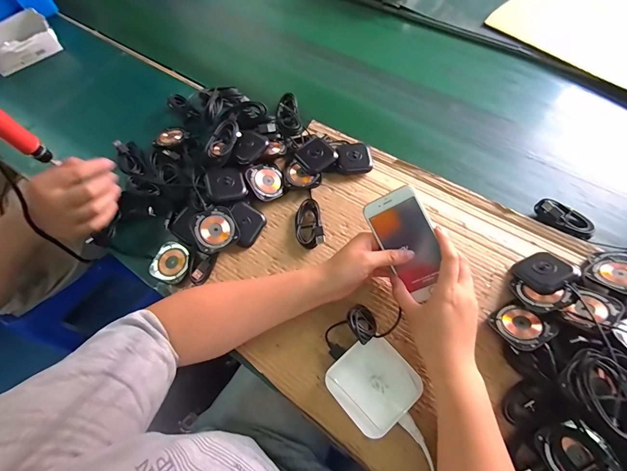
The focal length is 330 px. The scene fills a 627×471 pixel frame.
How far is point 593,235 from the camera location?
466 mm

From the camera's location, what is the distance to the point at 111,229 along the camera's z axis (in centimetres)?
50.9

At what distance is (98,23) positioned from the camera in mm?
896

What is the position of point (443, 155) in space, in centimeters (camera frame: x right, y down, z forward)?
(22.5, -13.8, 56.7)

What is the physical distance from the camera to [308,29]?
2.345 ft

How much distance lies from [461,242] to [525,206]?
0.13 meters

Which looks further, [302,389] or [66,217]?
[66,217]

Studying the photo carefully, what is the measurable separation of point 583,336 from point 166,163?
62.2cm

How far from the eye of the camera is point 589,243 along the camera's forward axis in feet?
1.51

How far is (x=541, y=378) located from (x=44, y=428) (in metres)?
0.47

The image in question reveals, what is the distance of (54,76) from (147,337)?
30.48 inches

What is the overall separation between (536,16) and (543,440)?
78.4 cm

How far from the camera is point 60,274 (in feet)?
2.45

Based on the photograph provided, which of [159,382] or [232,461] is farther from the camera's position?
[159,382]

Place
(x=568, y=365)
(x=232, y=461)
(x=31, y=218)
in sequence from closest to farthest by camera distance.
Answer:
(x=232, y=461) < (x=568, y=365) < (x=31, y=218)

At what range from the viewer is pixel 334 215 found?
50.3 centimetres

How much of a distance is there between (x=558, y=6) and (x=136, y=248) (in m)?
0.96

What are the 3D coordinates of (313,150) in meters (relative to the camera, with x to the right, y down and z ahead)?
(0.001, -0.135, 0.521)

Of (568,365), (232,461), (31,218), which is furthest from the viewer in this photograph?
(31,218)

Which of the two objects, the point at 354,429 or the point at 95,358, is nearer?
the point at 95,358

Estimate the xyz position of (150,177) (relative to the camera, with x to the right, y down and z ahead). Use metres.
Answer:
(-0.270, -0.096, 0.543)

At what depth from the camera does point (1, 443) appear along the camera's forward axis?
0.20 metres

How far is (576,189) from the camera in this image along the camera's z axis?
19.83 inches
